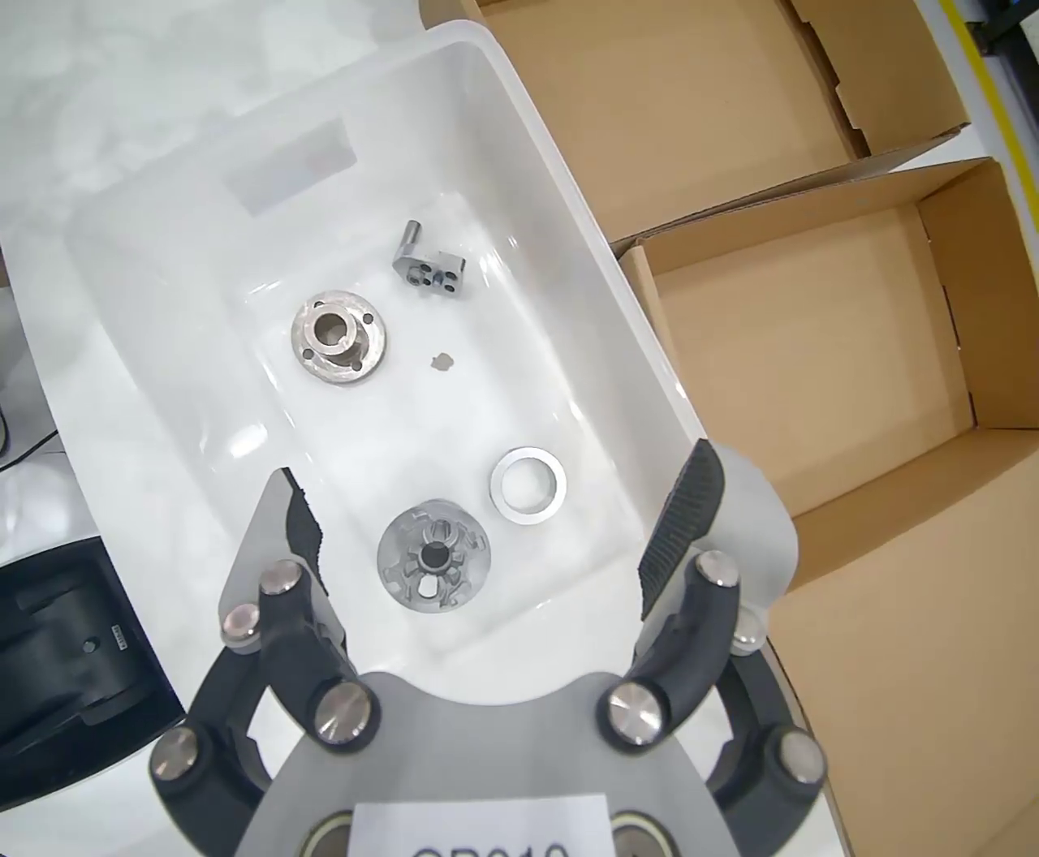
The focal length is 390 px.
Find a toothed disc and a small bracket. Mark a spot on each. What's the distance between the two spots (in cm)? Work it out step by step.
Toothed disc: pixel (435, 559), depth ≈ 20.1 cm
Small bracket: pixel (431, 263), depth ≈ 24.0 cm
Gap in the image plane ≈ 16.9 cm
Depth gap = 24.0 − 20.1 = 3.9 cm
Distance = √(gap in the image plane² + depth gap²) = √(16.9² + 3.9²) = 17.3 cm
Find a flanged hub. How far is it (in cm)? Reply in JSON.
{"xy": [337, 336], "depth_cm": 23.1}
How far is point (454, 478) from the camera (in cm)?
25.6
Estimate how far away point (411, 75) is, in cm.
16.8
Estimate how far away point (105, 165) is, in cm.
22.2
